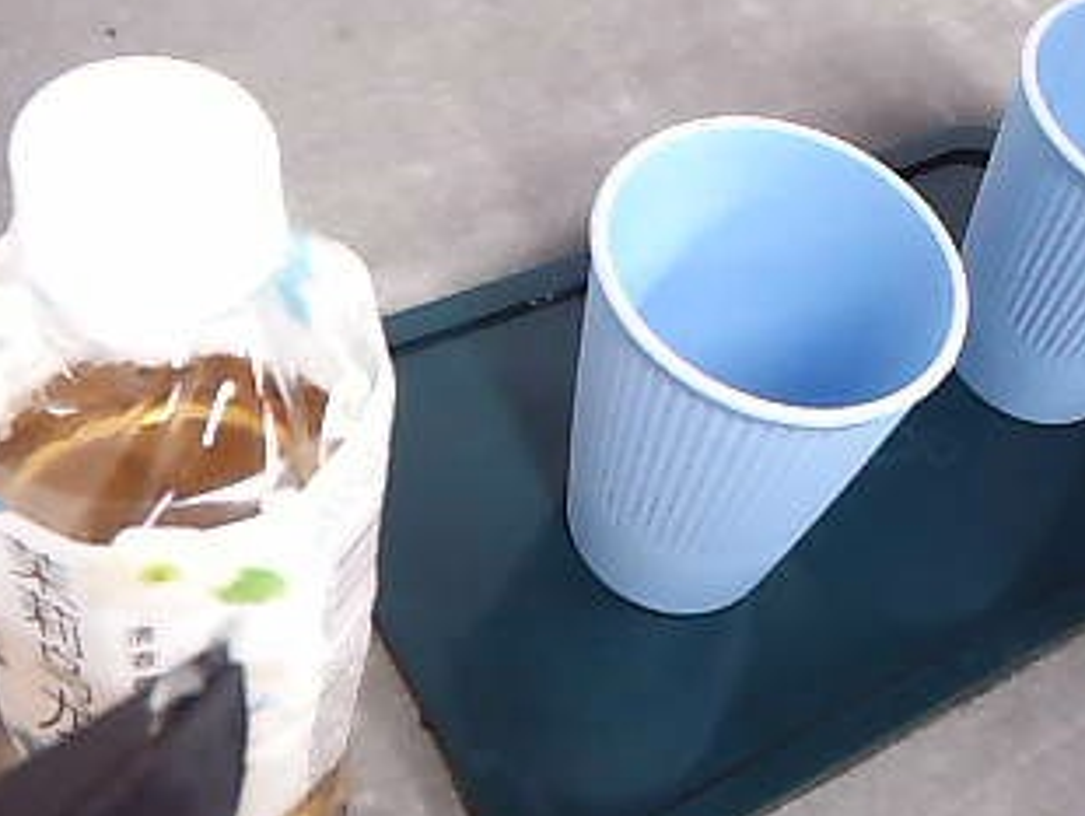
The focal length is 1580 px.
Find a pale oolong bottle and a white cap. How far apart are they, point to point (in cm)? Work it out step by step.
Pale oolong bottle: pixel (155, 369), depth ≈ 20.6 cm
White cap: pixel (148, 169), depth ≈ 19.1 cm
Difference in the image plane ≈ 2.5 cm
Depth difference = 20.6 - 19.1 = 1.5 cm
Straight-line distance = sqrt(difference in the image plane^2 + depth difference^2) = sqrt(2.5^2 + 1.5^2) = 2.9 cm
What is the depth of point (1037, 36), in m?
0.402
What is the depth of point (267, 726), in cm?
25.7
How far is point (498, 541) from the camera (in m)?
0.403
